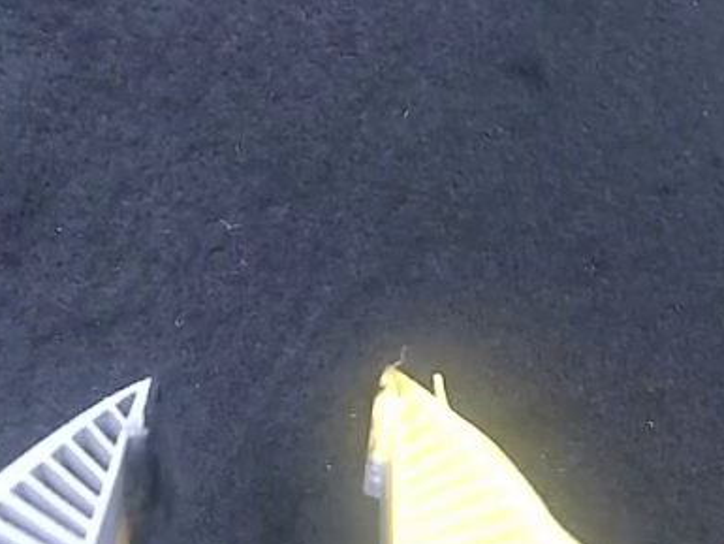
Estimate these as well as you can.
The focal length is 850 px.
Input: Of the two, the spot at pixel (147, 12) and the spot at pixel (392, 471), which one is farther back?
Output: spot at pixel (147, 12)
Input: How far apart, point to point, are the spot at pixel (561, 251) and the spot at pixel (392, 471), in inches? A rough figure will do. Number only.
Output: 4
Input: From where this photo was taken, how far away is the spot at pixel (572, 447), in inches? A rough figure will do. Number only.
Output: 8
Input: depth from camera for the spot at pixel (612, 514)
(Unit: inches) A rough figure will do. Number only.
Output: 7
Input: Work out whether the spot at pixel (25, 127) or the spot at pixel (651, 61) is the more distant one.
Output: spot at pixel (651, 61)
